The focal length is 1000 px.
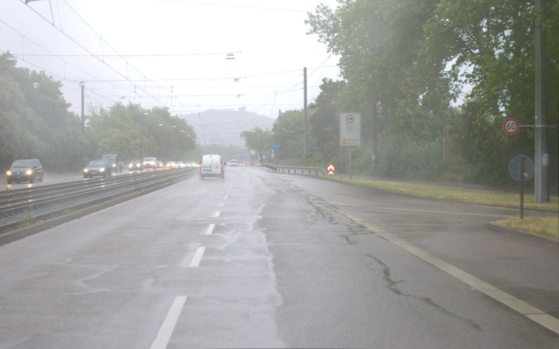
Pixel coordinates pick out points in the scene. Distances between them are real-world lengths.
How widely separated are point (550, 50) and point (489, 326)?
28.4m

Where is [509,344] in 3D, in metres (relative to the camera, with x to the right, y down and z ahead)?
(1.88, 1.40, 8.08)

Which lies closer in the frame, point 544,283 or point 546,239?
point 544,283

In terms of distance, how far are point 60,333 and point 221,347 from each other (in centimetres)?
154

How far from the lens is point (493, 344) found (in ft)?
26.8

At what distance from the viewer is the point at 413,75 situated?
5452cm

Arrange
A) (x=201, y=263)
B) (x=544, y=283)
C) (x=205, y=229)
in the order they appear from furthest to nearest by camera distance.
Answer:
1. (x=205, y=229)
2. (x=201, y=263)
3. (x=544, y=283)

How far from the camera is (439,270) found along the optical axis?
13.5m

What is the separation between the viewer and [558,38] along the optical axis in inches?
1590

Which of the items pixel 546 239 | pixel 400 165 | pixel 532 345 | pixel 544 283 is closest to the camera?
pixel 532 345

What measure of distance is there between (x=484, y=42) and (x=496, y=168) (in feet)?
29.9

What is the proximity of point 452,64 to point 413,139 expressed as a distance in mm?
25194

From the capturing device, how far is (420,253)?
15.8 metres

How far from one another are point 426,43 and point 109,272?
141 ft

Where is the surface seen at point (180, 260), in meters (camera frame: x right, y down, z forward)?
(-1.41, 1.29, 14.51)

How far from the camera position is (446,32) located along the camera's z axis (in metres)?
50.2

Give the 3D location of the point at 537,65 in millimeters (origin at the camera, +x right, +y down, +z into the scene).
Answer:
(10581, -4287, 40590)

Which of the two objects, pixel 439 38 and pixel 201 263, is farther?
pixel 439 38

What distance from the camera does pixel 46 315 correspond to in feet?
30.7

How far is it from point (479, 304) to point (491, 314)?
0.53 meters

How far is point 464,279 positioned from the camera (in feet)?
41.1

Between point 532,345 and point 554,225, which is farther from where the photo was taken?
point 554,225

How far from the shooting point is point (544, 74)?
1599 inches
